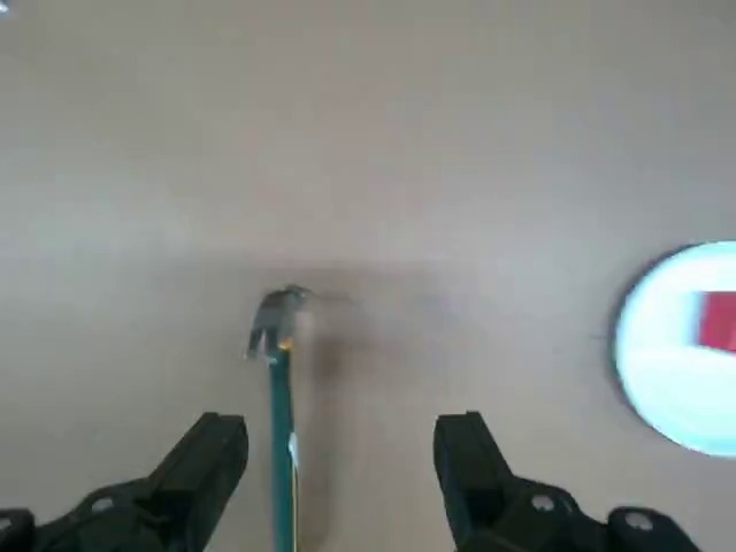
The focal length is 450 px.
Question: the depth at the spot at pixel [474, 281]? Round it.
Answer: 16 inches

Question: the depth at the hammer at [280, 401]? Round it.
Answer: 17 inches

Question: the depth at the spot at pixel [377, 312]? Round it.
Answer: 17 inches

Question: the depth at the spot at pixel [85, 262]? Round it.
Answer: 18 inches

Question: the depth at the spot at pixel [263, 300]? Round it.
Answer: 17 inches

